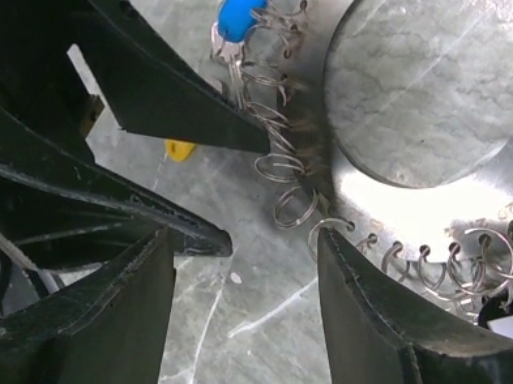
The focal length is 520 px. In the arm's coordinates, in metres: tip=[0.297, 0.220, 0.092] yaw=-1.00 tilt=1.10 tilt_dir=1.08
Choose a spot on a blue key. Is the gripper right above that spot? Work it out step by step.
Blue key: pixel (235, 20)
Spot straight below the gripper: (387, 222)
Gap right in the picture ≈ -0.078 m
Gap up in the picture ≈ 0.097 m
Picture right, in the arm's axes = (cos(yaw), sin(yaw)) = (cos(-1.00), sin(-1.00)) = (0.540, -0.841)
Picture up, in the arm's axes = (-sin(yaw), cos(yaw)) = (0.841, 0.540)
Move = gap right * picture right + gap up * picture up = -0.078 * (0.540, -0.841) + 0.097 * (0.841, 0.540) = (0.039, 0.118) m
New position = tip + move = (0.297, 0.220) + (0.039, 0.118) = (0.336, 0.338) m
Length of the move = sqrt(0.039^2 + 0.118^2) = 0.124 m
Lined up (within 0.02 m)? 0.124 >= 0.02, so no
